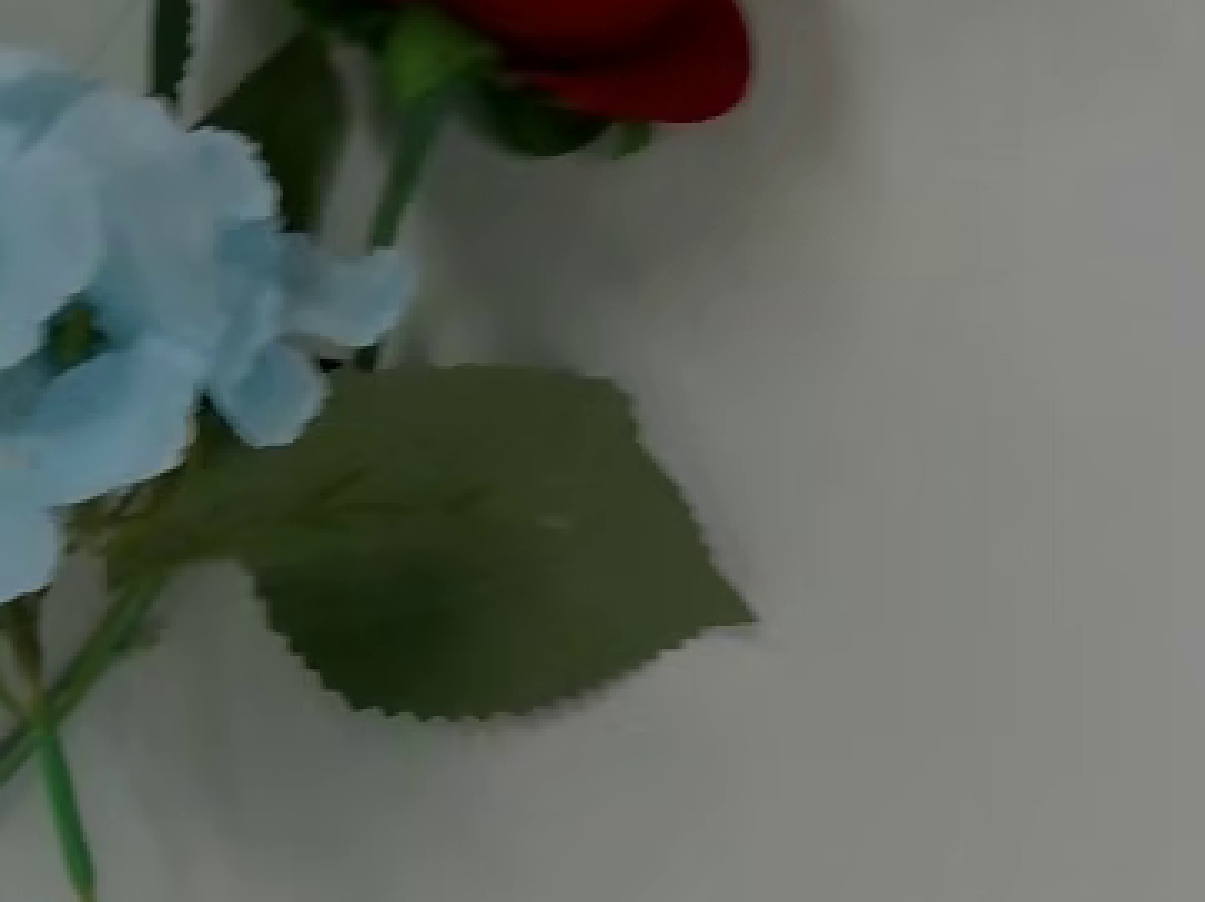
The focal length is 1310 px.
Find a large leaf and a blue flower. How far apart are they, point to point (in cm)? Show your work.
Large leaf: at (424, 544), depth ≈ 24.7 cm
Blue flower: at (58, 291), depth ≈ 16.2 cm
Offset across the image ≈ 3.9 cm
Depth offset = 24.7 - 16.2 = 8.5 cm
Straight-line distance = √(offset across the image² + depth offset²) = √(3.9² + 8.5²) = 9.4 cm
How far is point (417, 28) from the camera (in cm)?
18.2
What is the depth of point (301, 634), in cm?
25.8
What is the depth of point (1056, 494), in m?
0.215
